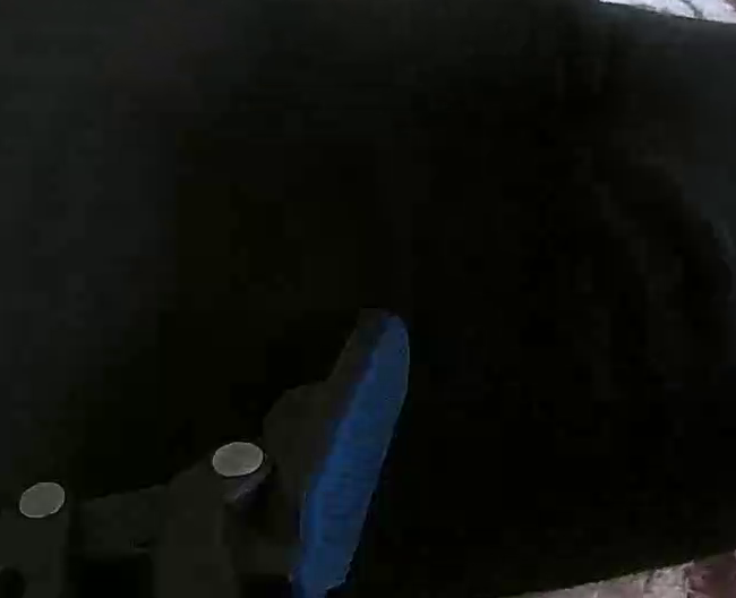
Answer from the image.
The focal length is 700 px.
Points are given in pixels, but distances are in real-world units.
distance from the spot at (682, 229) to the spot at (335, 455) is roughly 8.2 cm
In the depth comparison of the spot at (227, 316) and the spot at (335, 455), the closer one is the spot at (335, 455).
Along the camera's viewing axis, the spot at (682, 229) is 12.5 cm out.
The estimated depth of the spot at (214, 429) from the camera is 11.9 cm.
Seen from the camera, the spot at (439, 69) lies at a depth of 13.6 cm.
